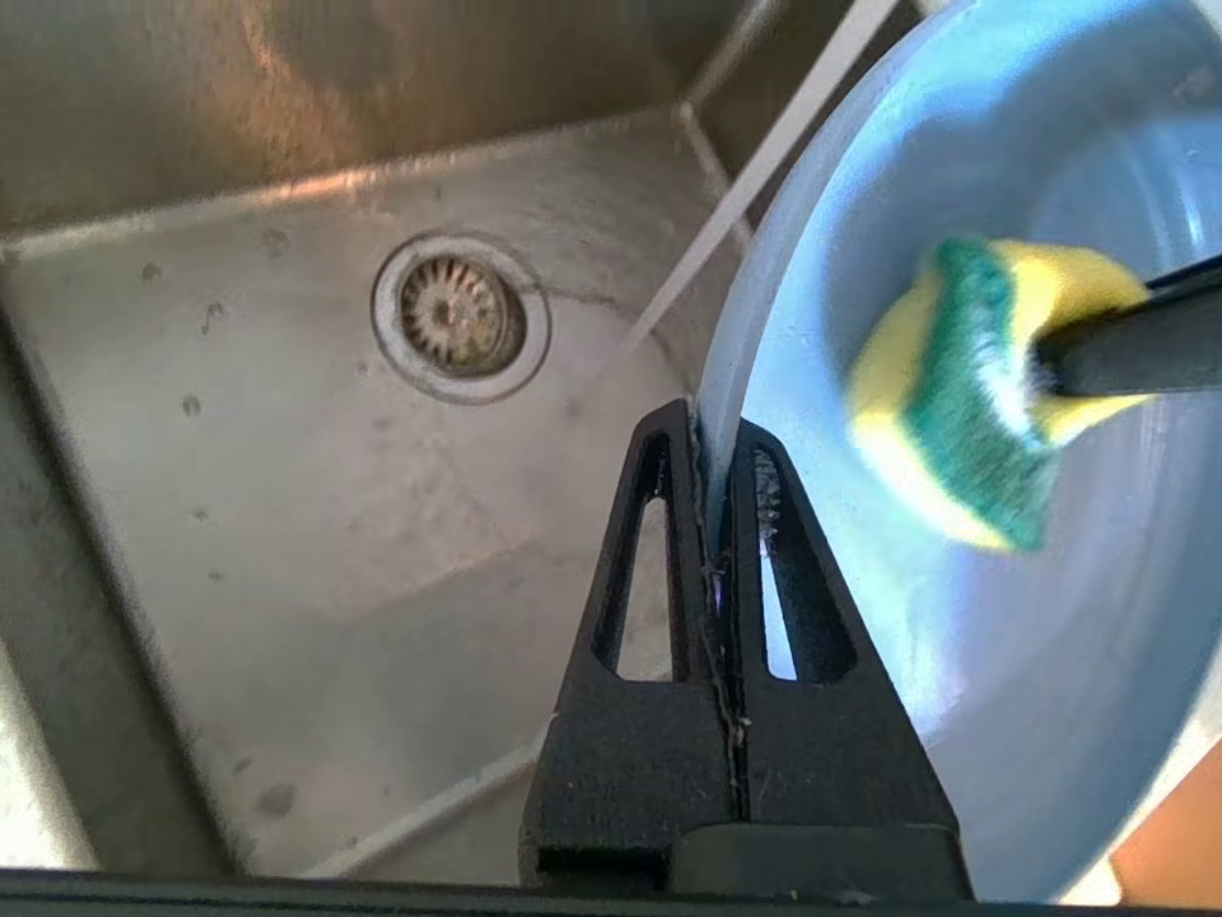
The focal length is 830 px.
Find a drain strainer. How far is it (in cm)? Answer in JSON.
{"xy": [460, 310], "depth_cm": 53.6}
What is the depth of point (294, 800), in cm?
43.2
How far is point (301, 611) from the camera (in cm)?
45.6
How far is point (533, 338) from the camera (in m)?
0.552
